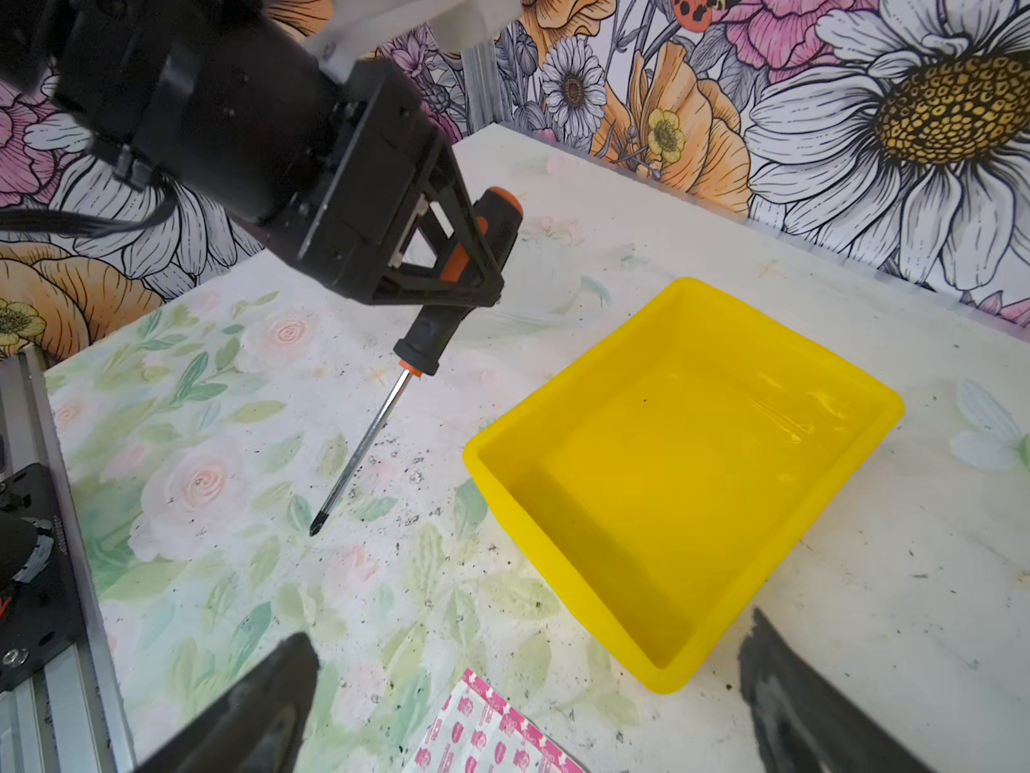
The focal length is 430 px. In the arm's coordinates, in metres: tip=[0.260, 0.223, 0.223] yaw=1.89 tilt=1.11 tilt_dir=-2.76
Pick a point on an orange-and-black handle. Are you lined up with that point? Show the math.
Orange-and-black handle: at (499, 213)
Spot straight below the gripper: (565, 712)
Gap right in the picture ≈ -0.014 m
Gap up in the picture ≈ 0.181 m
Picture right, in the arm's axes = (cos(yaw), sin(yaw)) = (cos(1.89), sin(1.89)) = (-0.314, 0.949)
Picture up, in the arm's axes = (-sin(yaw), cos(yaw)) = (-0.949, -0.314)
Move = gap right · picture right + gap up · picture up = -0.014 · (-0.314, 0.949) + 0.181 · (-0.949, -0.314) = (-0.167, -0.070) m
Target = tip + move = (0.260, 0.223) + (-0.167, -0.070) = (0.093, 0.153) m
Distance to move = √((-0.167)² + (-0.070)²) = 0.181 m
Lined up (within 0.02 m)? 0.181 ≥ 0.02, so no
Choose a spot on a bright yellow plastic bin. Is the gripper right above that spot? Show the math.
Bright yellow plastic bin: at (667, 465)
Spot straight below the gripper: (565, 712)
Gap right in the picture ≈ 0.091 m
Gap up in the picture ≈ 0.153 m
Picture right, in the arm's axes = (cos(yaw), sin(yaw)) = (cos(1.89), sin(1.89)) = (-0.314, 0.949)
Picture up, in the arm's axes = (-sin(yaw), cos(yaw)) = (-0.949, -0.314)
Move = gap right · picture right + gap up · picture up = 0.091 · (-0.314, 0.949) + 0.153 · (-0.949, -0.314) = (-0.174, 0.038) m
Target = tip + move = (0.260, 0.223) + (-0.174, 0.038) = (0.086, 0.261) m
Distance to move = √((-0.174)² + 0.038²) = 0.178 m
Lined up (within 0.02 m)? 0.178 ≥ 0.02, so no
